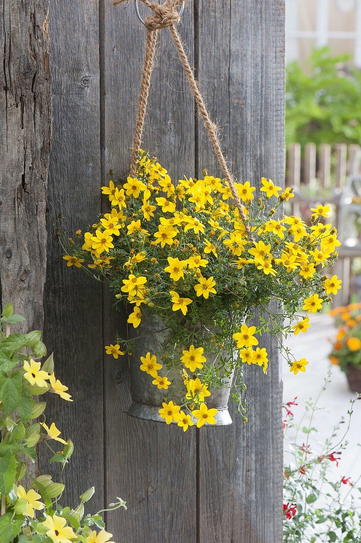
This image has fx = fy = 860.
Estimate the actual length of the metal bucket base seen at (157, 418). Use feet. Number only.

0.5

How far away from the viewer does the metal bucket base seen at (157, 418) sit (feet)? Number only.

4.3

